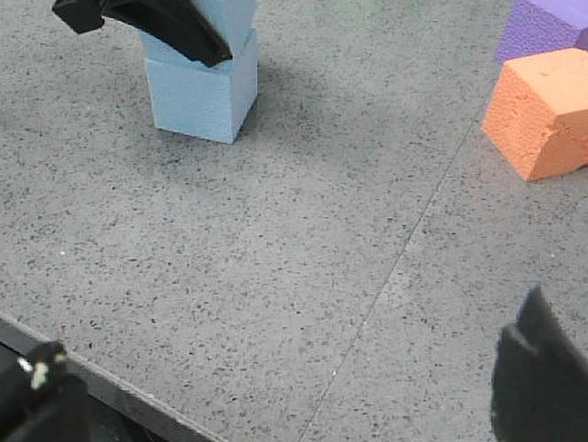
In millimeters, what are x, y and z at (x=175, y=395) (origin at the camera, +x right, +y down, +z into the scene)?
(-60, 89, 329)

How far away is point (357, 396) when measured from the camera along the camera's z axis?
0.34 m

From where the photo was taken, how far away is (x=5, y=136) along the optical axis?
0.45 meters

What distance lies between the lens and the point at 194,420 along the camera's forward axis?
0.32 m

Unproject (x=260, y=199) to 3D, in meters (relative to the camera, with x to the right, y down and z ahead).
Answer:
(-0.022, -0.014, 0.423)

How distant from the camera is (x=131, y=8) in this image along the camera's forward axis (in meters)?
0.36

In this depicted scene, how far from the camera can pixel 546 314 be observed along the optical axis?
114 mm

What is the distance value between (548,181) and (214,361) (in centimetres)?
26.1

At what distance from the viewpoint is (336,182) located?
43.6 centimetres

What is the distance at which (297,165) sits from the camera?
0.45 meters

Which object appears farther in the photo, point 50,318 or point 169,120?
point 169,120

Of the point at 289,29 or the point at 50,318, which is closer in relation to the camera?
the point at 50,318

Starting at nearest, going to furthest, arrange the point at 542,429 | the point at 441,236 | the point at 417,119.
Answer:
the point at 542,429
the point at 441,236
the point at 417,119

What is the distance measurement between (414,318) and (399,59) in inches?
9.90

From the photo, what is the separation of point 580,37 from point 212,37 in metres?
0.27

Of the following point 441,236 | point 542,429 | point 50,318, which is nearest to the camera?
point 542,429

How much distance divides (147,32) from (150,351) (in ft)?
0.61

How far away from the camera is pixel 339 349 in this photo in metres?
0.35

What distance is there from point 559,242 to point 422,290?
10.0 centimetres

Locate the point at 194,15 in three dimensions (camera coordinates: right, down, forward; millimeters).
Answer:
(-58, -119, 368)

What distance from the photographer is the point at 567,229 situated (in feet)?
1.38

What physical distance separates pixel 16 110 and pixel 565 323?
39.5 cm

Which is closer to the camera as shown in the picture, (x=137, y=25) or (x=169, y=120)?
(x=137, y=25)
